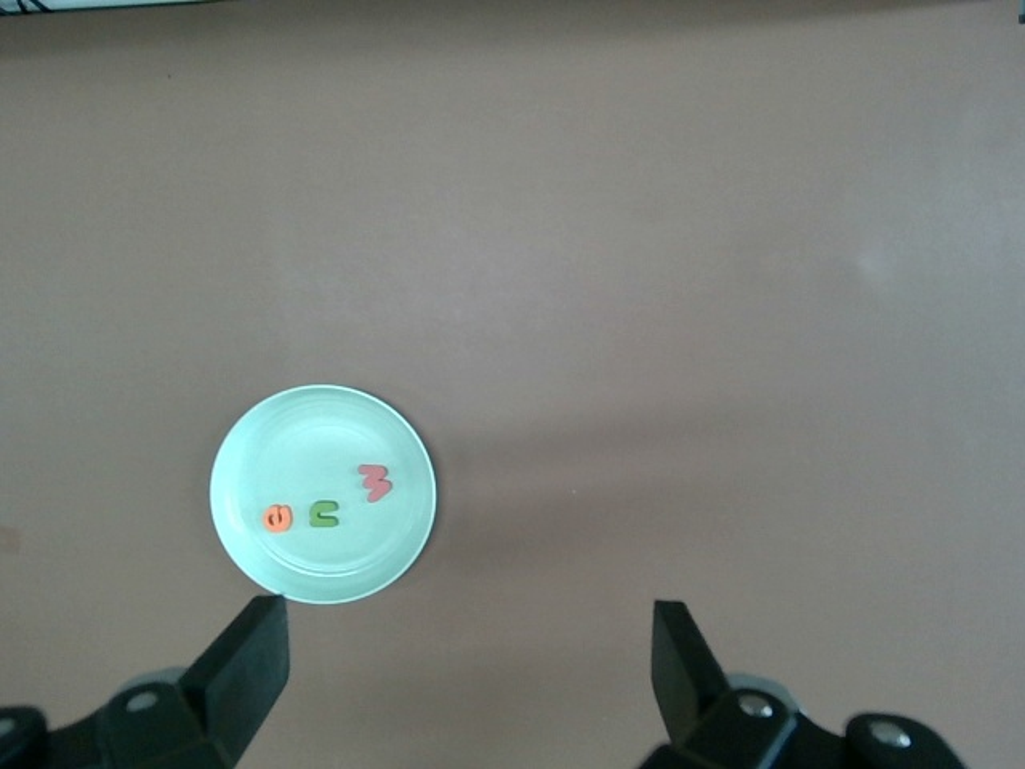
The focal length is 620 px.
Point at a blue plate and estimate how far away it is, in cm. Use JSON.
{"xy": [322, 481], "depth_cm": 57.0}
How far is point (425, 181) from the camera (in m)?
0.562
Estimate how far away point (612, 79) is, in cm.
56.4
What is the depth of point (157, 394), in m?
0.563
